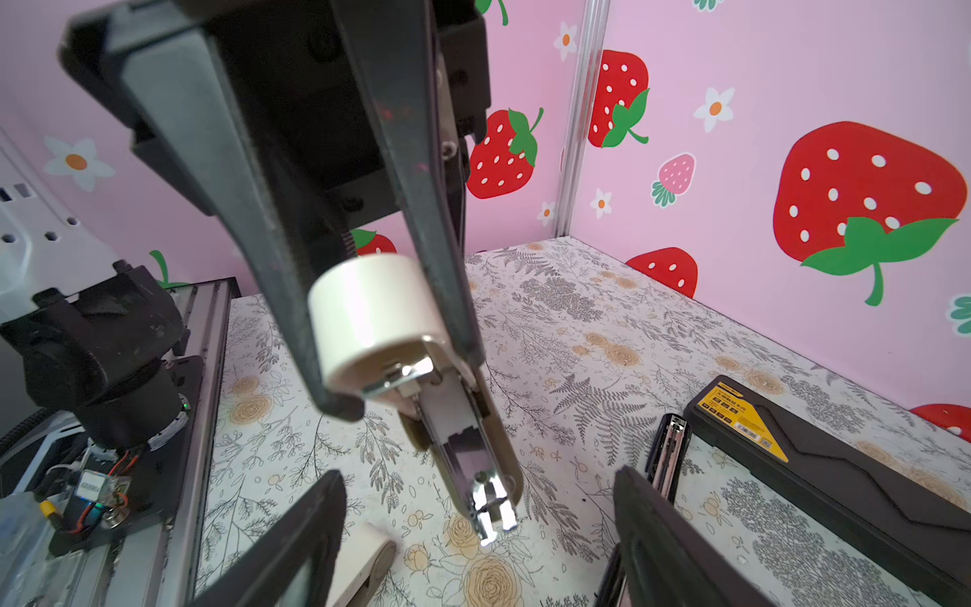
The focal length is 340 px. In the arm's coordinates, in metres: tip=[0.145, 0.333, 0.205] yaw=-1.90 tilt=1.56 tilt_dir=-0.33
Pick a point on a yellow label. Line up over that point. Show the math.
Yellow label: pixel (723, 403)
Going straight down, the gripper lands: below the picture
Gap right in the picture ≈ 0.272 m
Gap up in the picture ≈ 0.209 m
Picture right, in the arm's axes = (cos(yaw), sin(yaw)) = (cos(-1.90), sin(-1.90)) = (-0.323, -0.946)
Picture up, in the arm's axes = (-sin(yaw), cos(yaw)) = (0.946, -0.323)
Move = gap right · picture right + gap up · picture up = 0.272 · (-0.323, -0.946) + 0.209 · (0.946, -0.323) = (0.110, -0.325) m
Target = tip + move = (0.145, 0.333) + (0.110, -0.325) = (0.255, 0.008) m
Distance to move = √(0.110² + (-0.325)²) = 0.343 m
Lined up before moving (within 0.02 m)? 0.343 ≥ 0.02, so no
